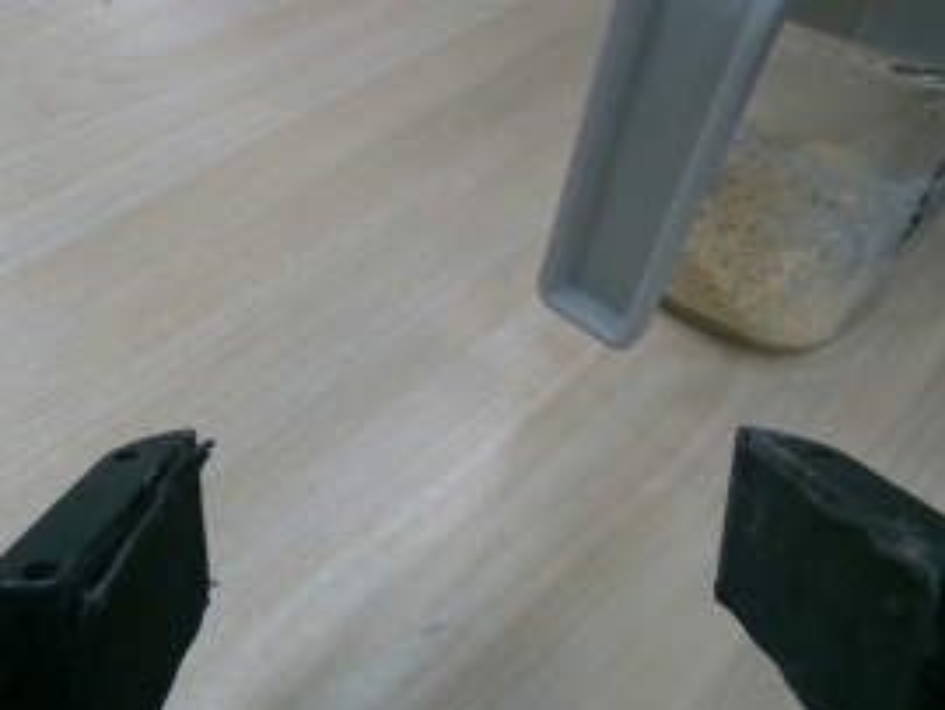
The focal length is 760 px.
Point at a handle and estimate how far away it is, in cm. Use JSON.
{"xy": [687, 47], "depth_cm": 10.6}
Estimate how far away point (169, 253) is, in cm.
18.7
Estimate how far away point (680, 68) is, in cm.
10.8
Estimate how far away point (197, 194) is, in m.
0.201
